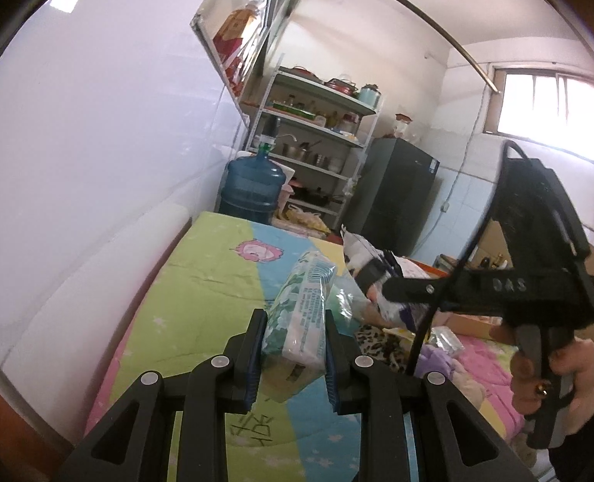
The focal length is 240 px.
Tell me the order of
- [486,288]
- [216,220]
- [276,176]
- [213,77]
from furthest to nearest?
1. [276,176]
2. [216,220]
3. [213,77]
4. [486,288]

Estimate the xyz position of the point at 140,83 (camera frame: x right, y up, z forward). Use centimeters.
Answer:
(-10.3, 10.7, 10.6)

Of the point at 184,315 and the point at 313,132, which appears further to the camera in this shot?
the point at 313,132

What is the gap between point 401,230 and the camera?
2.22m

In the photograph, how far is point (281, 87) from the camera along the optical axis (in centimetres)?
196.9

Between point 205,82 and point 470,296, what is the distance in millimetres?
360

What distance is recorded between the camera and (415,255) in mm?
2320

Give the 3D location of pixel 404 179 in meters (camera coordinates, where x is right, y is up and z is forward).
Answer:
(0.995, 0.581, 1.992)

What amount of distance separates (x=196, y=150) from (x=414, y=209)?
2.25 m

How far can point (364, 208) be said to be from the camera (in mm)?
2155

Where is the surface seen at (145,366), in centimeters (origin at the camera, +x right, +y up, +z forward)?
(-11.0, -8.9, 12.8)

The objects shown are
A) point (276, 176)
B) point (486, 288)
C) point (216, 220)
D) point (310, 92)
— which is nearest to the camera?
point (486, 288)

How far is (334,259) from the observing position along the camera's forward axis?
1.457 feet

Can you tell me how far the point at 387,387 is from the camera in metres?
0.06

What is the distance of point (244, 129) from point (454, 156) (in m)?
2.10

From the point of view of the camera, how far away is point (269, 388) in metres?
0.09

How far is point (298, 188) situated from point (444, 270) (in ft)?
4.63

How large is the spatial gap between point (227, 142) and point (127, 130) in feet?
2.18

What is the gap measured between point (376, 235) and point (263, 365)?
2.24 metres

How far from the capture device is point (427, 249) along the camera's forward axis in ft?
7.14

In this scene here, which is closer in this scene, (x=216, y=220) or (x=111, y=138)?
(x=111, y=138)

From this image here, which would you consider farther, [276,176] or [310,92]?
[310,92]

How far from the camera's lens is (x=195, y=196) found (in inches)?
17.68
